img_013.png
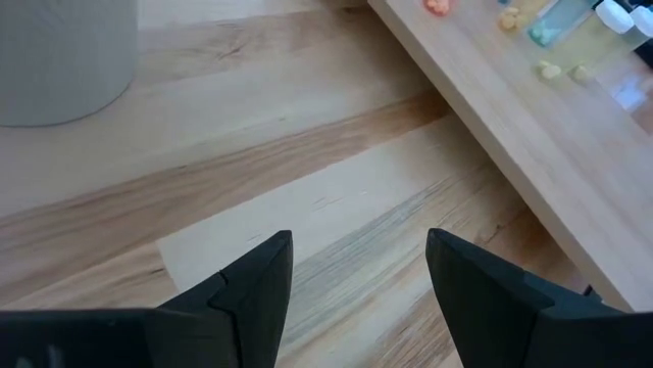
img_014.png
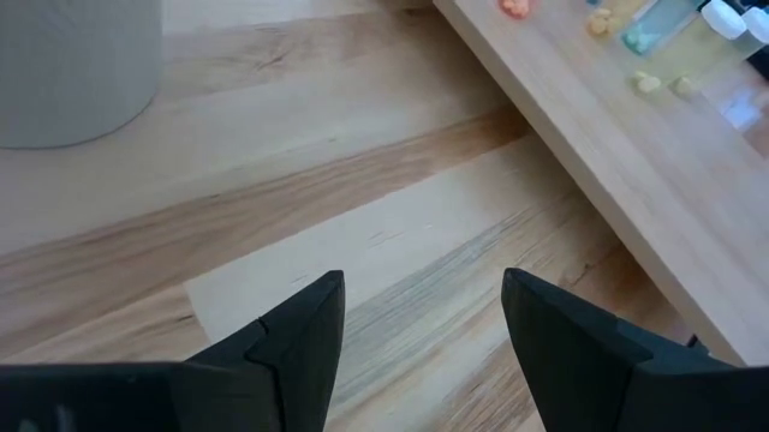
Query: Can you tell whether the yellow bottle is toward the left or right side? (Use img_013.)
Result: right
